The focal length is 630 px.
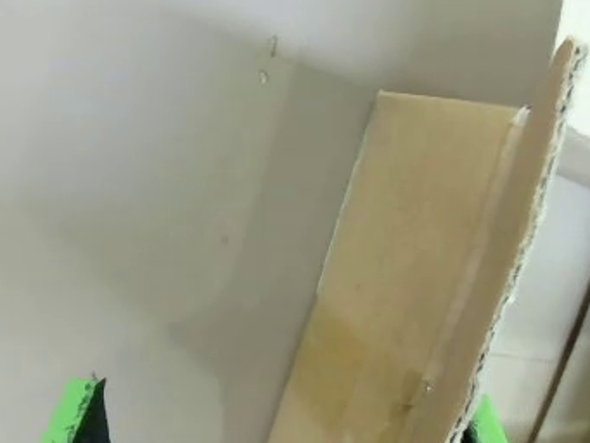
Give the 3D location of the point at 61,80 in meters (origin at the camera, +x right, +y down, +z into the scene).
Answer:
(-0.095, -0.059, 0.242)

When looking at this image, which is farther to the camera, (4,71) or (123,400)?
(123,400)

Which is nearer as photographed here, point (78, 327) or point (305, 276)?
point (78, 327)

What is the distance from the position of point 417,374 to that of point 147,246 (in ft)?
0.423

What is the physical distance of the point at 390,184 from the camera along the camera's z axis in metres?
0.286

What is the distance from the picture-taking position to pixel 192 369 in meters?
0.298

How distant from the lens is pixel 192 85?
0.268 m

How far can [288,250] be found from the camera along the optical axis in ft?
1.007

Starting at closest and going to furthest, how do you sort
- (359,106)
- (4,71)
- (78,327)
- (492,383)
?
1. (4,71)
2. (78,327)
3. (359,106)
4. (492,383)

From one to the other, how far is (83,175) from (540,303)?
301mm

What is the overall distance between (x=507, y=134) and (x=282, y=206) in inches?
4.61

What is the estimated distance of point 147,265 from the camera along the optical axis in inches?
10.88

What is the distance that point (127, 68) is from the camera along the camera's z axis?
254 mm

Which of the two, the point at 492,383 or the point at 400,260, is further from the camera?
the point at 492,383

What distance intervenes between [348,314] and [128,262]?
104 millimetres

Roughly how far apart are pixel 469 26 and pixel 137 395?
0.260 m

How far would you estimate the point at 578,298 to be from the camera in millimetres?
418

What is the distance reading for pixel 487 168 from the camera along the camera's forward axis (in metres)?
0.234

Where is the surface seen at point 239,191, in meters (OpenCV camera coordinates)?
(-0.025, -0.014, 0.288)

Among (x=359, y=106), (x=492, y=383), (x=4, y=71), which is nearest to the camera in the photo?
(x=4, y=71)

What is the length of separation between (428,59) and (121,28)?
159 mm

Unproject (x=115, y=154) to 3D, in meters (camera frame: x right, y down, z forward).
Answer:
(-0.076, -0.029, 0.259)

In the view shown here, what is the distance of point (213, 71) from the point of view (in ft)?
0.888
